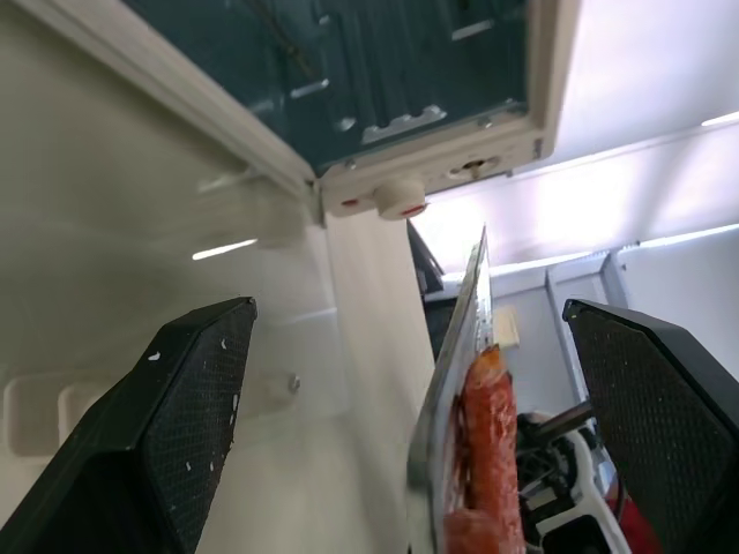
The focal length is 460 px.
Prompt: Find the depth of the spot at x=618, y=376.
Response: approx. 0.082 meters

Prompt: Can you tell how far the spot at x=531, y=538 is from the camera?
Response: approx. 0.278 meters

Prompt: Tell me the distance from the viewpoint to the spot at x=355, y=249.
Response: approx. 0.451 meters

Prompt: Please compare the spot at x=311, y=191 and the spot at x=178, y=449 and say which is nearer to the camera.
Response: the spot at x=178, y=449

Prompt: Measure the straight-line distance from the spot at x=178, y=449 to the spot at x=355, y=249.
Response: approx. 0.389 meters

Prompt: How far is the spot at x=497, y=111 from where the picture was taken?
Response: approx. 0.272 meters

